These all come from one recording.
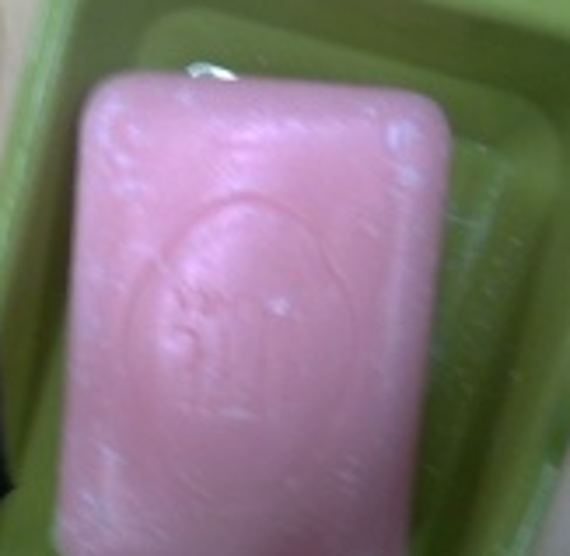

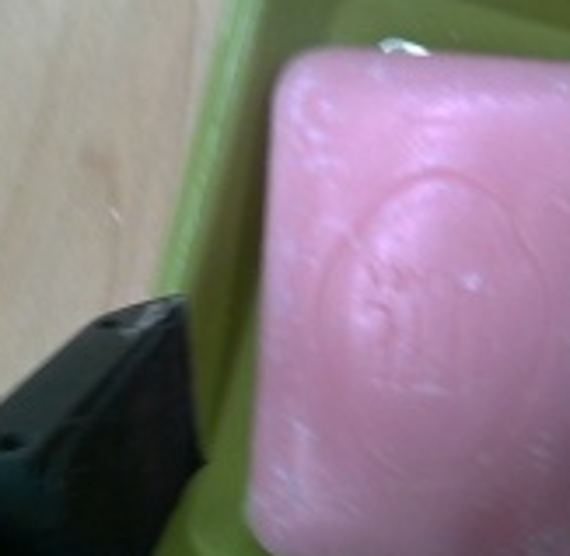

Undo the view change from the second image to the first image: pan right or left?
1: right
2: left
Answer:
2: left
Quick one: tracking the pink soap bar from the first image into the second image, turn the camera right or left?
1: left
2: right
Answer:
2: right
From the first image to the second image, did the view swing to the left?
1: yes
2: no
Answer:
1: yes
